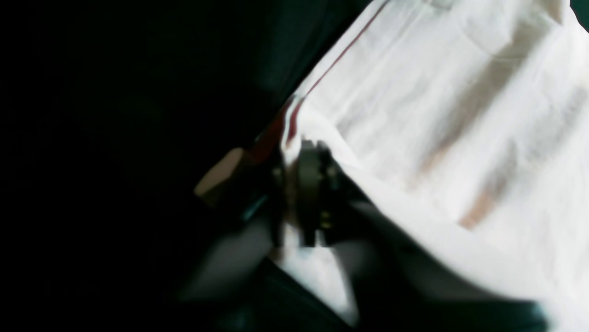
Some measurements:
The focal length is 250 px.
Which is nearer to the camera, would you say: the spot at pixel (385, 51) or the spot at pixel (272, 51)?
The spot at pixel (272, 51) is closer.
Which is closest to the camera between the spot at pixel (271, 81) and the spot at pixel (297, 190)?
The spot at pixel (297, 190) is nearer.
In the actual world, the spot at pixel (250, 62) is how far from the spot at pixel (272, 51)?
About 1.5 centimetres apart.
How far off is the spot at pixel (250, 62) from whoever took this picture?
I'd estimate 15.1 centimetres.
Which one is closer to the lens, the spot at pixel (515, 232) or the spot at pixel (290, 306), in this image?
The spot at pixel (290, 306) is closer.
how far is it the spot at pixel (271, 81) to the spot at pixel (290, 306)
13.1 centimetres or so.
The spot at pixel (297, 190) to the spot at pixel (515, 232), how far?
~16.0 centimetres
